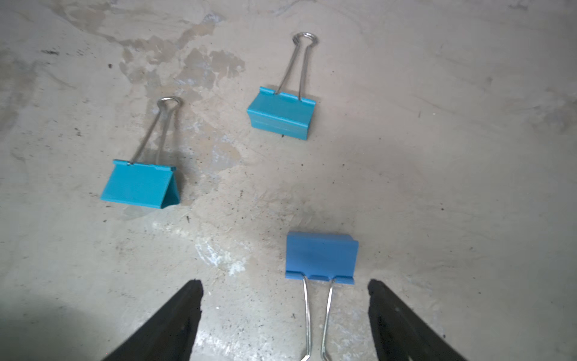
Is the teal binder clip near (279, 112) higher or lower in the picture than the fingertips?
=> higher
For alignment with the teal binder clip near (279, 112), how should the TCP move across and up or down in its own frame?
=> left 0.6 cm, up 6.0 cm
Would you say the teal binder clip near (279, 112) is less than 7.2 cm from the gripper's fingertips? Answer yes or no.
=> no
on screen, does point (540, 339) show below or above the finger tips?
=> below
